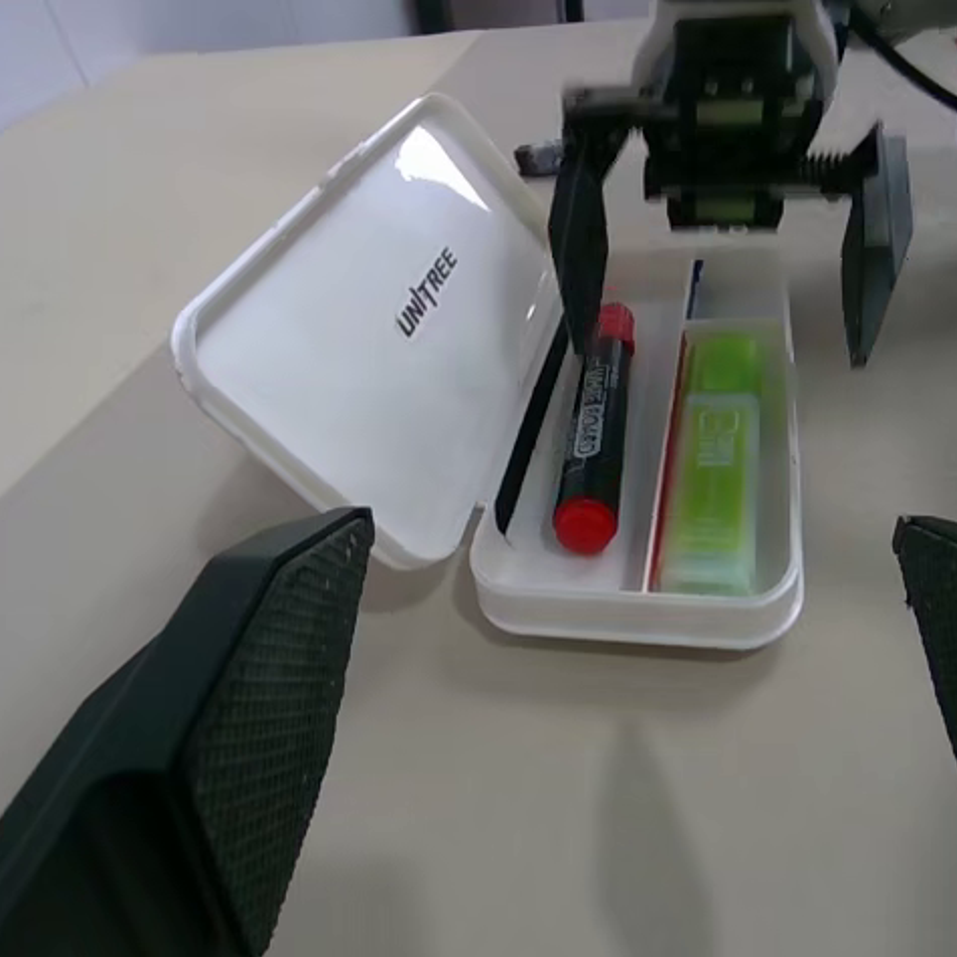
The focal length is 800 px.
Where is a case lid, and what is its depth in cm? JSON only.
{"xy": [367, 347], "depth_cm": 20.6}
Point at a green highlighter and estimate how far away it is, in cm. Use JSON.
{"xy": [712, 504], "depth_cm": 21.0}
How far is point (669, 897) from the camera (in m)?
0.148
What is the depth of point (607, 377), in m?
0.247
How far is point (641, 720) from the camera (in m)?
0.178
